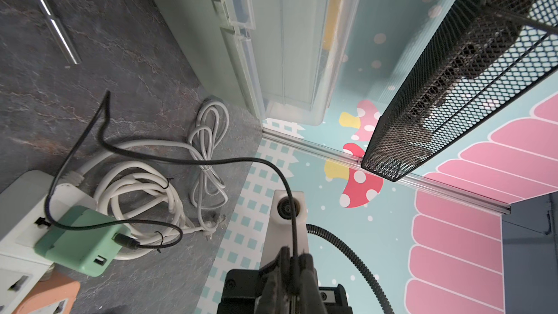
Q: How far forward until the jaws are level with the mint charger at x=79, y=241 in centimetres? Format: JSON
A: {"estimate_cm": 6.5}
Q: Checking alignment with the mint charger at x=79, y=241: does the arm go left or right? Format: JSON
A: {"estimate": "left"}
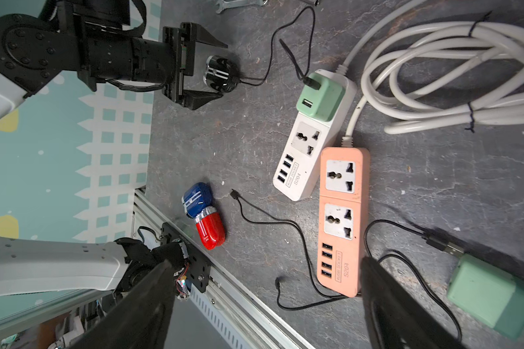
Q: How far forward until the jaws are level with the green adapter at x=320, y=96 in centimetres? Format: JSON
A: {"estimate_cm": 16.0}
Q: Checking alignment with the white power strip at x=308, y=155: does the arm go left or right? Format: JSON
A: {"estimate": "right"}
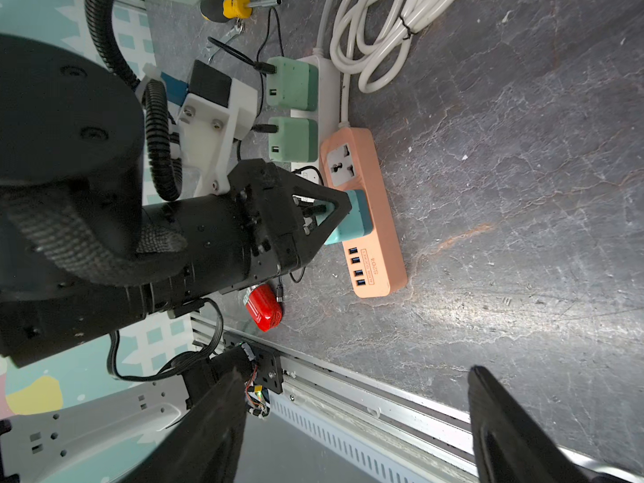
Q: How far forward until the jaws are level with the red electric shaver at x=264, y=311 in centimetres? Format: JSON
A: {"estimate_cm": 29.4}
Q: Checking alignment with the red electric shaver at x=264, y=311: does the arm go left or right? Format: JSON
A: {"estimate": "left"}
